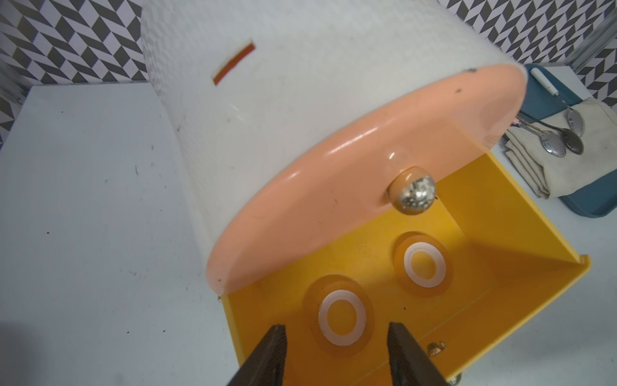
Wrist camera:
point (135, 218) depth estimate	30 cm
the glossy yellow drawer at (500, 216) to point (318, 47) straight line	20 cm
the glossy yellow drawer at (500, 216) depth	19 cm
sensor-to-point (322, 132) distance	7 cm
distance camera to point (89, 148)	34 cm
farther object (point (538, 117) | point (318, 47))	point (538, 117)
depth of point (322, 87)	7 cm
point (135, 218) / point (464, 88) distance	39 cm
